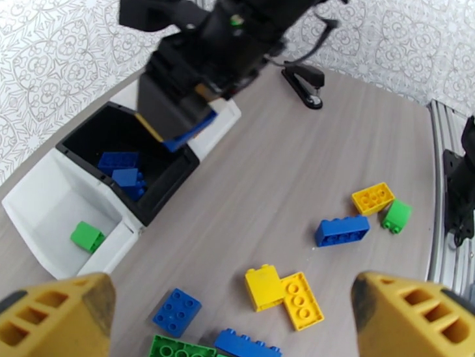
the green lego at pixel (87, 236) approach depth from fingertips = 6.7 in.
the blue lego at pixel (181, 308) horizontal offset from tool tip = Left by 2.0 in.
lateral move to align with the yellow lego at pixel (373, 199) = Right by 7.9 in.
the green lego at pixel (87, 236) left or right of hand = Left.
